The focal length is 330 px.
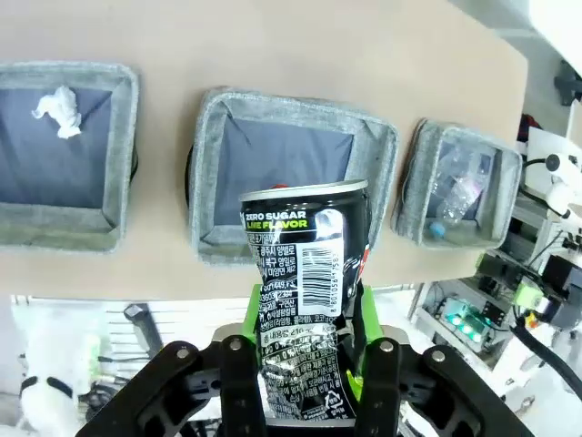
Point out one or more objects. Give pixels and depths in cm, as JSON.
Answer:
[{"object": "black can", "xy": [307, 300], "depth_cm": 12.1}]

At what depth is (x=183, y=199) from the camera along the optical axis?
0.45 m

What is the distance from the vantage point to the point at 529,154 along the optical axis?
4.303 ft

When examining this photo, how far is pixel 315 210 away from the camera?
0.373 feet

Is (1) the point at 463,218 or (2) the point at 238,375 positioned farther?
(1) the point at 463,218

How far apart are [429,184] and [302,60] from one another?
28.6cm

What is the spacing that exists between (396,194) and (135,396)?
570 mm

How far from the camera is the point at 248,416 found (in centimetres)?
7.7

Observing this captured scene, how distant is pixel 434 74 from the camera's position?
530mm

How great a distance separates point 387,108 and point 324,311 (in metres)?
0.48

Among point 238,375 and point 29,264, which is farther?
point 29,264

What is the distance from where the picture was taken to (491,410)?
7.3 centimetres

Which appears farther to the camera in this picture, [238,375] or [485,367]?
[485,367]

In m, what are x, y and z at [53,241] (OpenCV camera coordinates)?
(-0.310, 0.024, 0.341)

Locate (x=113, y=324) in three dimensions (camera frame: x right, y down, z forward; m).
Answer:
(-0.395, 0.220, 0.614)

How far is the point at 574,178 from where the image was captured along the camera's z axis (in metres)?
0.90

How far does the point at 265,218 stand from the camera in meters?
0.12

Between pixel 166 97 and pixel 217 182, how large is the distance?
0.14 meters
